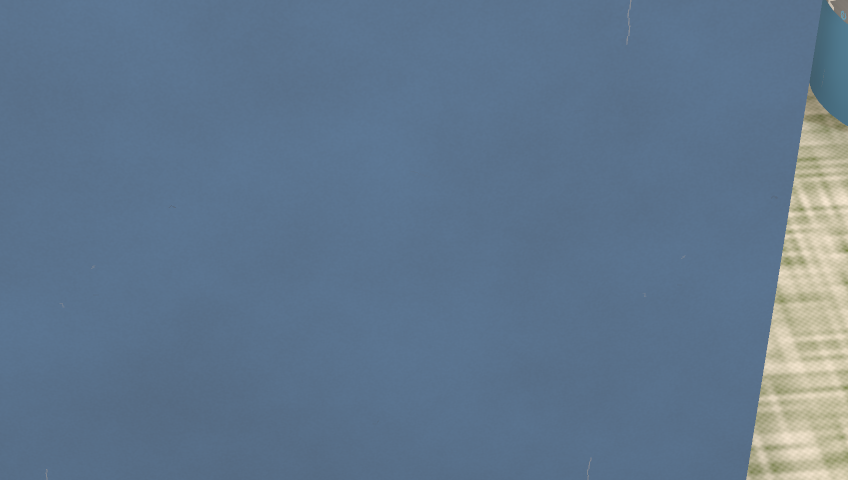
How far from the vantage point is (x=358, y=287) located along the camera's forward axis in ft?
1.66

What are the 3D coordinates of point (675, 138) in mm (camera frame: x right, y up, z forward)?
(60, 24, 480)

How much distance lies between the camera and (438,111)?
47.2 centimetres

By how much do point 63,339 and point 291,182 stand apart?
0.253 feet

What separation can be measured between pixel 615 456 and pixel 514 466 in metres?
0.03

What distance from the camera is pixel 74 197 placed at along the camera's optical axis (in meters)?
0.48

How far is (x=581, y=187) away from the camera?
19.20 inches

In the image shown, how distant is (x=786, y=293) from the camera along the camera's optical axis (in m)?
0.66

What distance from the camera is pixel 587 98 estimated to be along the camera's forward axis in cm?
47.1

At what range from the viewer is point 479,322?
514 mm

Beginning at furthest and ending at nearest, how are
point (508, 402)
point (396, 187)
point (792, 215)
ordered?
point (792, 215), point (508, 402), point (396, 187)

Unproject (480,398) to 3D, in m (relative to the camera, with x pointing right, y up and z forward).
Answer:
(0.015, -0.042, 0.530)

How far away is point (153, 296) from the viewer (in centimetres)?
50.4

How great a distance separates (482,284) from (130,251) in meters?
0.09

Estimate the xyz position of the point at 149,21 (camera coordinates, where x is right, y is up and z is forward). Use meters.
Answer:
(-0.062, 0.049, 0.453)

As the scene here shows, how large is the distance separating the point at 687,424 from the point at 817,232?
0.17 metres

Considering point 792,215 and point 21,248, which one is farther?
point 792,215

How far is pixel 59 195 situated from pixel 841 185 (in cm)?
32.7

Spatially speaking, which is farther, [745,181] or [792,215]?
[792,215]

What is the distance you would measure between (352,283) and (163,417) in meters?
0.07

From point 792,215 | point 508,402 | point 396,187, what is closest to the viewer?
point 396,187

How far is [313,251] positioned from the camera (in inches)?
19.55
